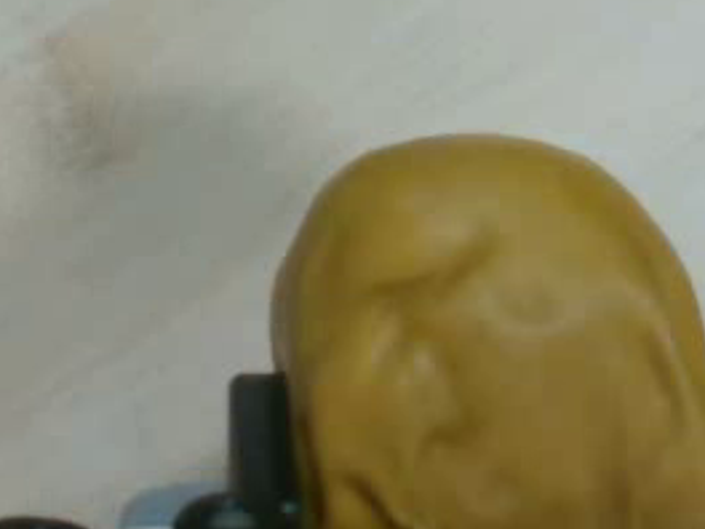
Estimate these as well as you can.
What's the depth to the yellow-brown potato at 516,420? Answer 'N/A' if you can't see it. 149mm
